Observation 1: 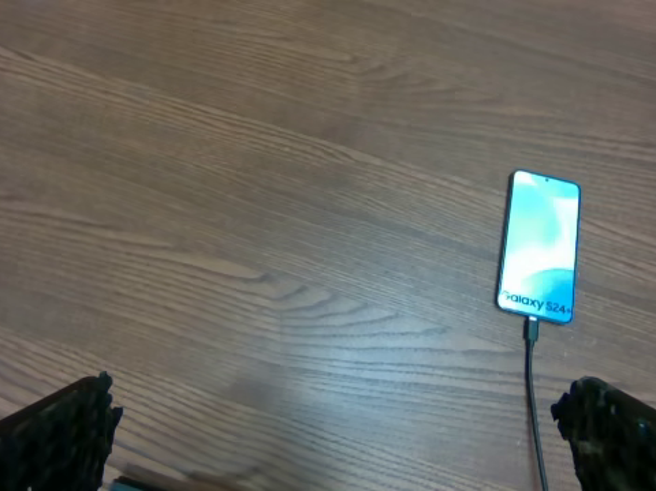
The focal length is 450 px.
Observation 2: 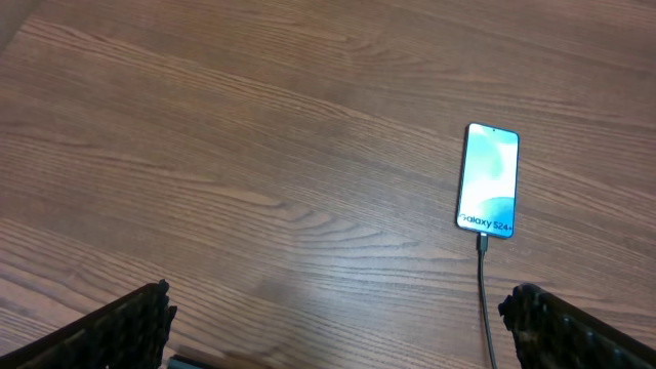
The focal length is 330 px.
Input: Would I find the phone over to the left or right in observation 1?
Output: right
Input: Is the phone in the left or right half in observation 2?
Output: right
